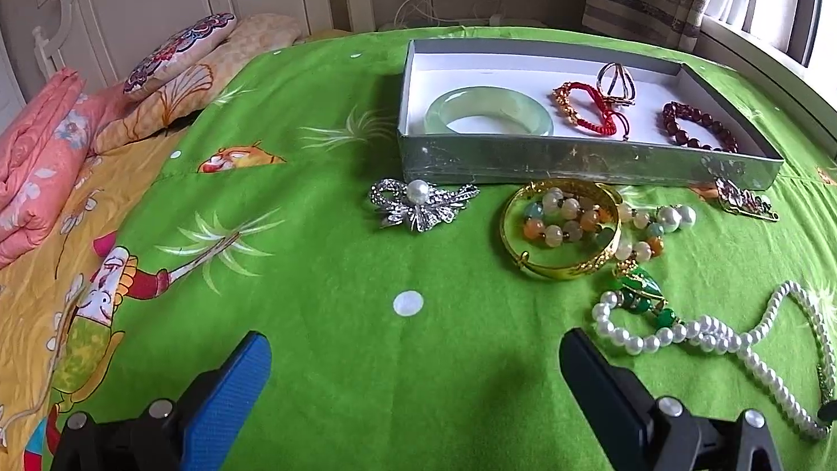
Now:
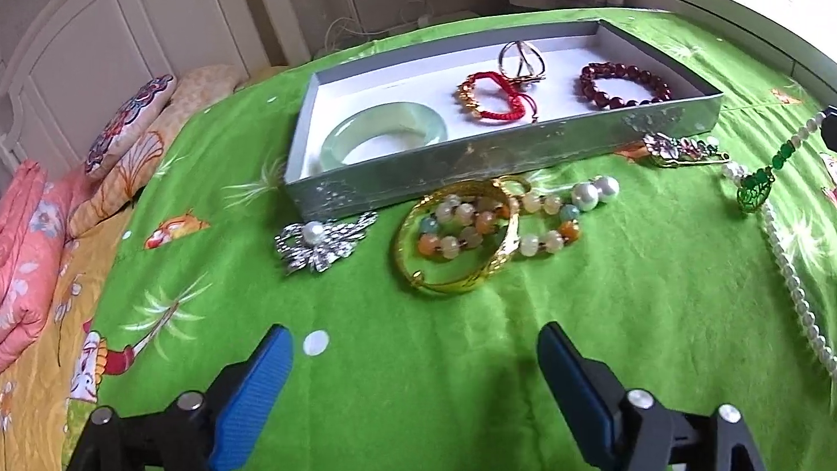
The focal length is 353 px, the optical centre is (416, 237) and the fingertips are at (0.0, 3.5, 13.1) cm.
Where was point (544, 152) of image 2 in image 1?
[633, 171]
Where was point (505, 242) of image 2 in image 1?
[613, 241]
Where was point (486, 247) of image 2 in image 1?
[586, 243]
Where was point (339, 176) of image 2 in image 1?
[446, 142]
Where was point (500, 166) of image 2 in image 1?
[597, 173]
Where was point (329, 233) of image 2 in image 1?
[432, 196]
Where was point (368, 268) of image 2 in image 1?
[469, 238]
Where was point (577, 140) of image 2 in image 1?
[661, 168]
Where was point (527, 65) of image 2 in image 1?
[624, 88]
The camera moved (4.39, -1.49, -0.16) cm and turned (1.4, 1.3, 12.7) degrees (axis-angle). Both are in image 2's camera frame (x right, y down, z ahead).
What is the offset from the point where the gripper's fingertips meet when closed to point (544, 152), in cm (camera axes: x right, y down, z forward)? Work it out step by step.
Same point in image 1: (633, 171)
Lens distortion: too large to triangulate
Depth by eye: about 17.5 cm
Right of the camera: about 6.8 cm
Down from the camera: about -4.5 cm
Offset = (right, down, depth) - fingertips = (6.8, -4.5, 17.5) - (0.0, 3.5, 13.1) = (6.8, -8.0, 4.4) cm
Between the fingers? no
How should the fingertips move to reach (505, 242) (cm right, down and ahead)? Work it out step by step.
Same point in image 1: (613, 241)
Lens distortion: too large to triangulate
Depth by eye: about 13.8 cm
Right of the camera = (x - centre x) * depth / focal length = (505 - 416) * 13.8 / 353 = 3.5 cm
Down from the camera = (y - centre y) * depth / focal length = (242 - 237) * 13.8 / 353 = 0.2 cm
Offset = (right, down, depth) - fingertips = (3.5, 0.2, 13.8) - (0.0, 3.5, 13.1) = (3.5, -3.3, 0.7) cm
Between the fingers? no
